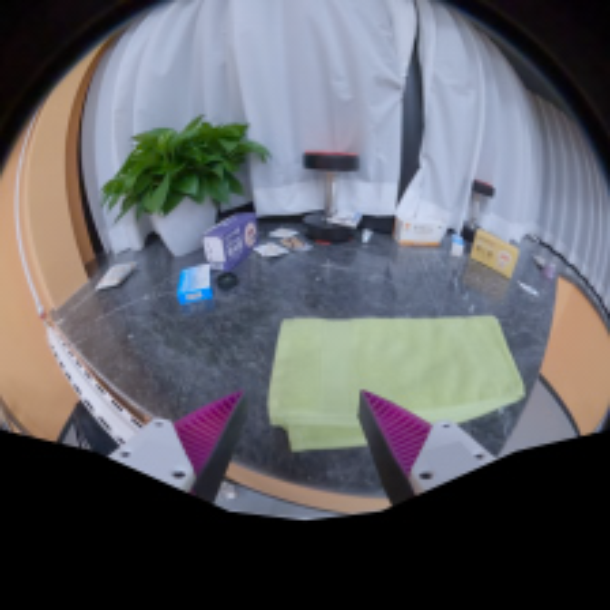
The distance from the camera to pixel (390, 311) exceeds that to pixel (447, 445) by 35.2 centimeters.
Seen from the camera, pixel (401, 360) lies at a depth of 30.2 centimeters.
The scene depth at pixel (156, 319) is 40.3 centimeters.
As for pixel (431, 148) and pixel (480, 358), the farther away is pixel (431, 148).
Along the camera's viewing axis, pixel (142, 437) is 7.7 centimeters out.
Measured in 3D, the distance from pixel (142, 437) to pixel (447, 445) is 13.8 centimeters.
